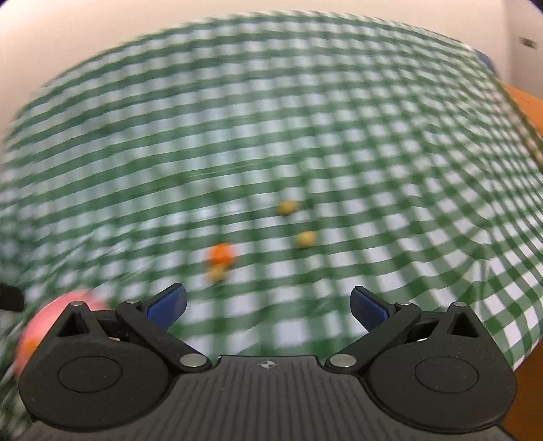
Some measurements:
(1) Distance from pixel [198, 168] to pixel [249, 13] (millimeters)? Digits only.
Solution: 456
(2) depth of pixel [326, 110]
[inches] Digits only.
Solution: 21
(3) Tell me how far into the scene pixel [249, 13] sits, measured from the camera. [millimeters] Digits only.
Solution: 497
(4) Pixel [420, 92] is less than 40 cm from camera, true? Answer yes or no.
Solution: no
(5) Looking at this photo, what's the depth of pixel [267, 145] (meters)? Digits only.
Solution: 0.53
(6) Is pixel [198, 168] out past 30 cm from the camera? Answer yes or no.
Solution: yes
